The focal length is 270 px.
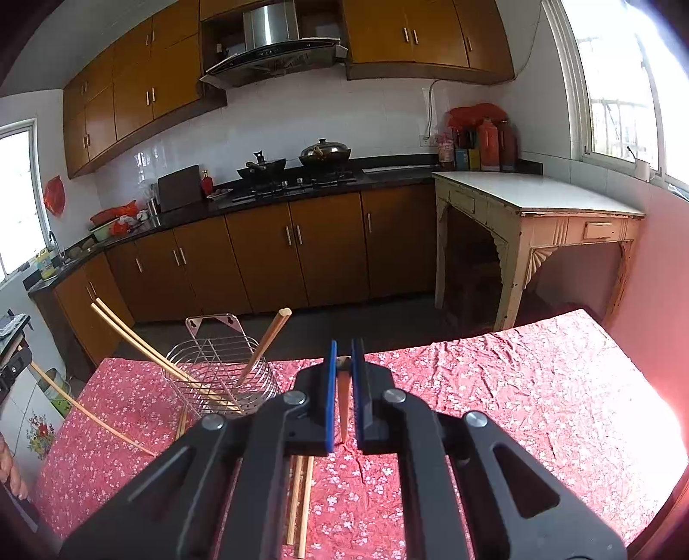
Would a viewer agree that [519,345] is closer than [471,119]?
Yes

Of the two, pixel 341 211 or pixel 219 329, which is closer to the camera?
pixel 341 211

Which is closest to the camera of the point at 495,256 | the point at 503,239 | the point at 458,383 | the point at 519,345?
the point at 458,383

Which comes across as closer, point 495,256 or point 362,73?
point 495,256

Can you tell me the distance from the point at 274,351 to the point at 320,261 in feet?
1.856

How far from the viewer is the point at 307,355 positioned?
1344mm

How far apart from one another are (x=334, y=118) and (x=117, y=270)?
196.1 centimetres

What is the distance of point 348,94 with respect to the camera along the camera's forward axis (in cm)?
151.6

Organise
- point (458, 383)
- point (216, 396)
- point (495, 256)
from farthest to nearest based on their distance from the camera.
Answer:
point (495, 256), point (458, 383), point (216, 396)

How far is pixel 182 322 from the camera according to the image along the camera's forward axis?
1715 millimetres

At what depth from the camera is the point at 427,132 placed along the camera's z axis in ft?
5.396

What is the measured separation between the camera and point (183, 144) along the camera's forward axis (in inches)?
62.88

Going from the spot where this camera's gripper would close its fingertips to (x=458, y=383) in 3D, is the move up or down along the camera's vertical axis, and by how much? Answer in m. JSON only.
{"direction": "down", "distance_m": 0.124}

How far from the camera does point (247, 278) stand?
1.533m

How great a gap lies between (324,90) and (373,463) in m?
1.984

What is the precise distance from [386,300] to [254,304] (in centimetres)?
85.2

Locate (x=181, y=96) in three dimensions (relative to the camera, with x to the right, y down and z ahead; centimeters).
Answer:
(-101.7, -116.0, 112.5)

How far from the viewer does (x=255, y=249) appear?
1443mm

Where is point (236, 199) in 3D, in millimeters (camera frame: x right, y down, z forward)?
(-652, -496, 1470)

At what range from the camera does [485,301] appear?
1.131 m

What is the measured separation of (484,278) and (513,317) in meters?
0.365

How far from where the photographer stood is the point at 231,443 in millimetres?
64

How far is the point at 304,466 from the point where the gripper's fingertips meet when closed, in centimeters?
25.6

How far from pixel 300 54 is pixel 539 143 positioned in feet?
5.087

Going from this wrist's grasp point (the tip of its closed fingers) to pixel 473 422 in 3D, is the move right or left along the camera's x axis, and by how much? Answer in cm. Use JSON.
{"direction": "right", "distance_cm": 3.8}

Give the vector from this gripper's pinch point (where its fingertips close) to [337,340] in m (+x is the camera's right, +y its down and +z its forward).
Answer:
(-0.035, 0.285, 1.291)

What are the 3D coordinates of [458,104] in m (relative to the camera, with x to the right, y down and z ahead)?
(0.864, -1.332, 1.528)
